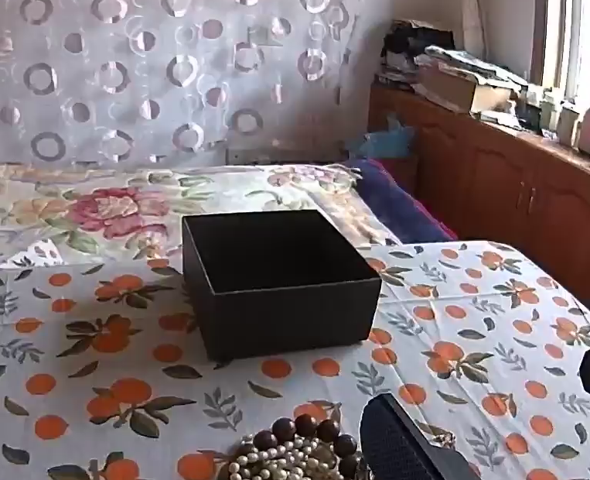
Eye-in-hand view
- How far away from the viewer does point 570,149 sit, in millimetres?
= 1524
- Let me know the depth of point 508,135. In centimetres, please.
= 157.8
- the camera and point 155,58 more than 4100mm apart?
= nope
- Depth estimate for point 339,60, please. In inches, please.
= 88.2
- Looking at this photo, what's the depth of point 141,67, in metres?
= 1.948
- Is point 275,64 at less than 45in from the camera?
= nope
